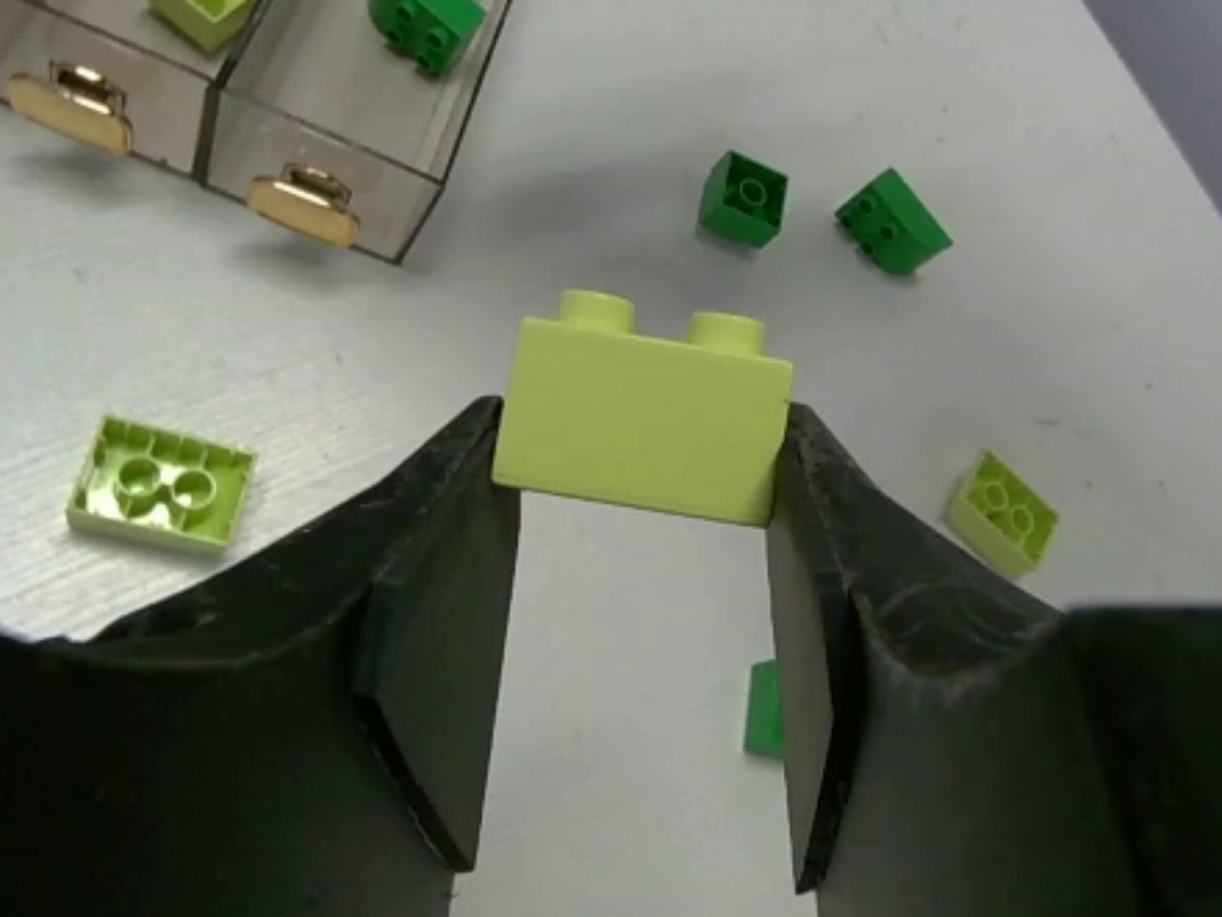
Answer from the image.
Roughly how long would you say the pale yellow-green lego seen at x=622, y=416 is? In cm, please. 3.2cm.
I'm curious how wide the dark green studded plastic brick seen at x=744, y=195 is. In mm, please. 37mm.
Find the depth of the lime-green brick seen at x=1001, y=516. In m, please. 0.480m.
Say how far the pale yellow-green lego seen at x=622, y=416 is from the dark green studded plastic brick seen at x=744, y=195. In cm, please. 37.7cm.
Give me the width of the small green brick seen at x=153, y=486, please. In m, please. 0.048m.
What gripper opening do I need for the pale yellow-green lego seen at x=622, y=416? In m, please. 0.019m.
